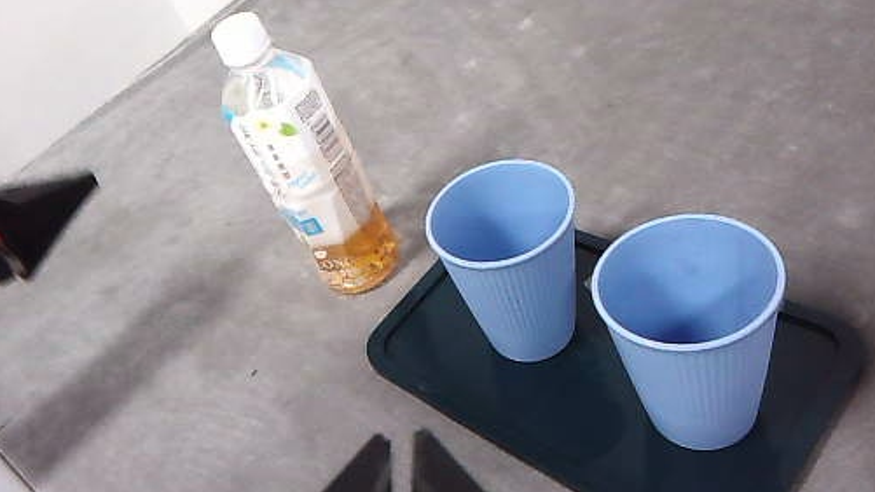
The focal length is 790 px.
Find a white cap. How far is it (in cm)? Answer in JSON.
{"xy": [241, 41], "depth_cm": 45.6}
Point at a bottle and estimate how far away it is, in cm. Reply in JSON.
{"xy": [276, 110], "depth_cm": 47.2}
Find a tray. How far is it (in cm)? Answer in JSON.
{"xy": [564, 412], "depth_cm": 45.8}
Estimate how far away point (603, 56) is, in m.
0.67
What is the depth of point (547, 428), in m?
0.45
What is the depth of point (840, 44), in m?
0.59
